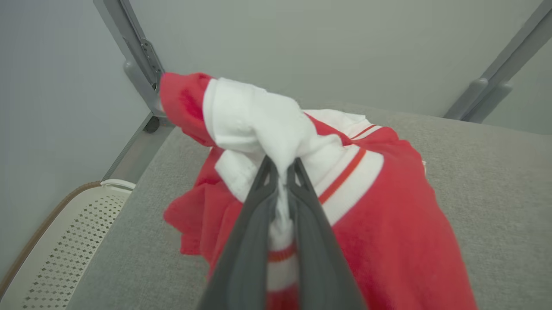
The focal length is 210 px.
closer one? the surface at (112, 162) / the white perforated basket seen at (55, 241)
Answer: the white perforated basket seen at (55, 241)
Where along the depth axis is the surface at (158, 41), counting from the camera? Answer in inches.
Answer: 24.4 inches
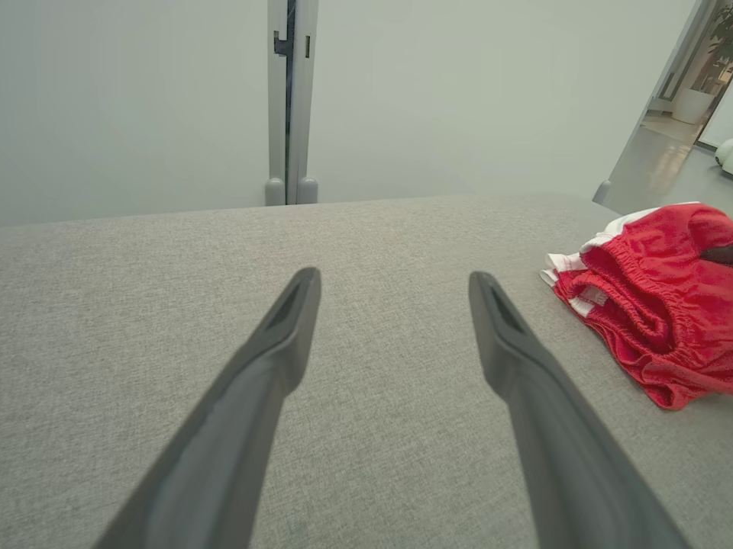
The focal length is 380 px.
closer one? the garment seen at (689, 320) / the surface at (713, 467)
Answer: the surface at (713, 467)
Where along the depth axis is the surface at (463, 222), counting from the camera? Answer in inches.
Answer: 16.8 inches
